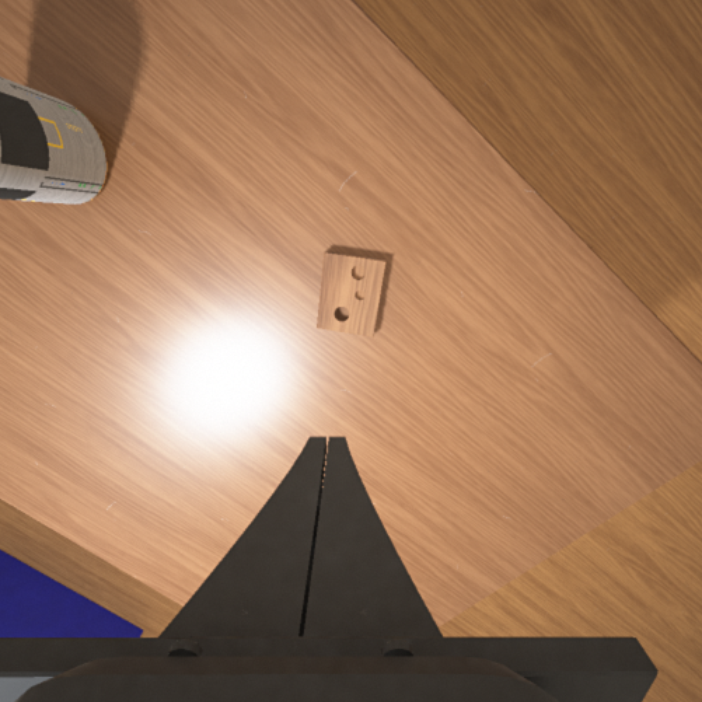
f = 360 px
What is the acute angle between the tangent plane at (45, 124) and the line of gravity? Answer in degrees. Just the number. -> 0
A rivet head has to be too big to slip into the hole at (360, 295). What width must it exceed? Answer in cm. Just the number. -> 0.9
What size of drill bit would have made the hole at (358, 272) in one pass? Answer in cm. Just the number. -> 1.2
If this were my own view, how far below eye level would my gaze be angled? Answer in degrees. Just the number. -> 70
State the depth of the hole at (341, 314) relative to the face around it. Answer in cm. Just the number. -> 0.7
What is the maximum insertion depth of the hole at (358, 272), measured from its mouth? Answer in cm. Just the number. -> 0.4
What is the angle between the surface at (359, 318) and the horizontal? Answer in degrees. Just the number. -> 0
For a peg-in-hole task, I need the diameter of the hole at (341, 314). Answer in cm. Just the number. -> 1.3
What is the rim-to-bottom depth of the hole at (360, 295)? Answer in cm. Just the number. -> 0.3
